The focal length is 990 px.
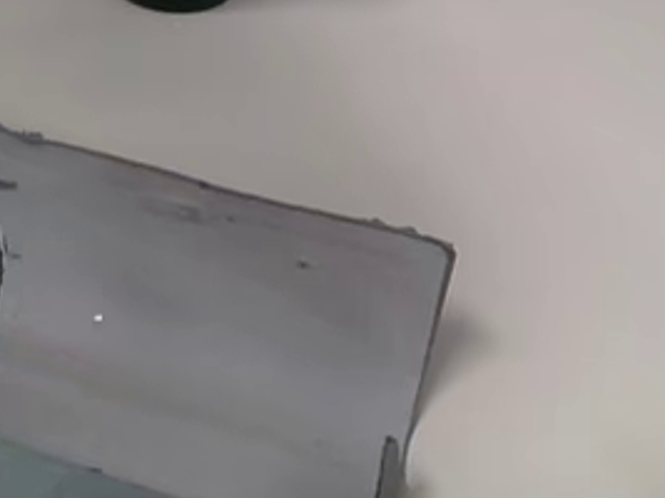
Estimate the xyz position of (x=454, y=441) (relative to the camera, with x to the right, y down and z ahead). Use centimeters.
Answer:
(3.1, 4.9, 25.6)

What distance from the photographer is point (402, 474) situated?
0.245m

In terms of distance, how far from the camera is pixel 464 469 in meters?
0.249

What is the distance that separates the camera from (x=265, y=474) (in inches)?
9.30

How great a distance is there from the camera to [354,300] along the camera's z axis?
252mm

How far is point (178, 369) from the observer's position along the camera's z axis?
25.5 centimetres

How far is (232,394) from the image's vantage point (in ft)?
0.822

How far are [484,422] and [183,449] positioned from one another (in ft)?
0.261

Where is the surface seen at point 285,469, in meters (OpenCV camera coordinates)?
(-0.012, 0.053, 0.238)

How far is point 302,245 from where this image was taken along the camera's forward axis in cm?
24.6

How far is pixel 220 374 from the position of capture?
0.832 ft

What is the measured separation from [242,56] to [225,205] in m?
0.168

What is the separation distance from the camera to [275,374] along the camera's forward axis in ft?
0.831

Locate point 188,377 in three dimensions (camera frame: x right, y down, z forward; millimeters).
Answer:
(-37, 33, 253)
